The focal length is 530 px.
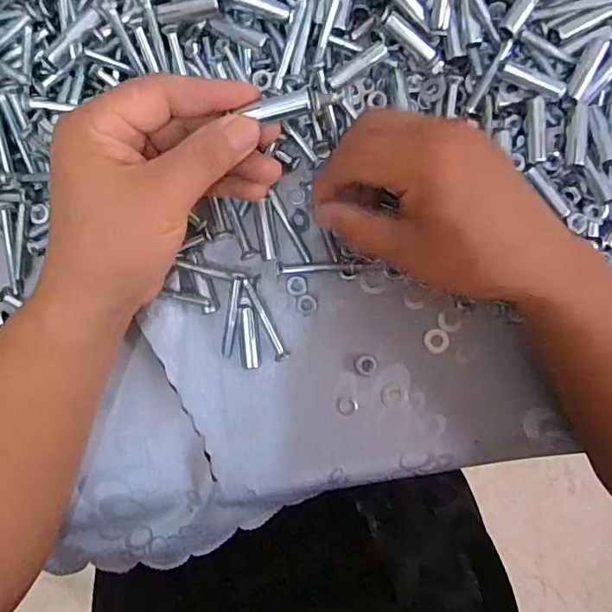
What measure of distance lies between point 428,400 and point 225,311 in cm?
14.5

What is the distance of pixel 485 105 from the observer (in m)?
0.335

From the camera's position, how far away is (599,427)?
0.322 metres

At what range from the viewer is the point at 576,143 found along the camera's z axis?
329 mm

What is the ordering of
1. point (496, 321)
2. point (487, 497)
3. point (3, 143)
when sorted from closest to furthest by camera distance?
point (3, 143), point (496, 321), point (487, 497)

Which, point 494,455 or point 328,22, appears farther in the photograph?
point 494,455

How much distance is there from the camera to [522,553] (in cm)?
115.1

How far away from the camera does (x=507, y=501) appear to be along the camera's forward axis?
114.7 cm

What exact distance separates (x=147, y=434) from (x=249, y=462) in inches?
2.63

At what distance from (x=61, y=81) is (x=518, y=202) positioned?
0.273 m

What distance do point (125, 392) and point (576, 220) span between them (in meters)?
0.308

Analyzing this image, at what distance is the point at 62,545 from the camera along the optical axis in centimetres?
35.0

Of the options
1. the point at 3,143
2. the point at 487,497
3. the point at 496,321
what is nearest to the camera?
the point at 3,143

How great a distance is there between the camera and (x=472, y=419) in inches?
13.89

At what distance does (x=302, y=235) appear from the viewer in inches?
13.52

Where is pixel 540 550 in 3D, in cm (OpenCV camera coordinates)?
(50.3, 52.3, 114.0)

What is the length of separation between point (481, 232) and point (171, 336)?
0.193 m

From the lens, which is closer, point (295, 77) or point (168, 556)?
point (295, 77)

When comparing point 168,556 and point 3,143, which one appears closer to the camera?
point 3,143

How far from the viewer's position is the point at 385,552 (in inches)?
18.85

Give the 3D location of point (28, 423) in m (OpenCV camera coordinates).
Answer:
(-0.137, 0.058, 0.263)

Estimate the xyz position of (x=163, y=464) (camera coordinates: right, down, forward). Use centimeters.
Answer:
(-9.0, 10.0, 33.7)

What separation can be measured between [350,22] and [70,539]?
37.8 centimetres
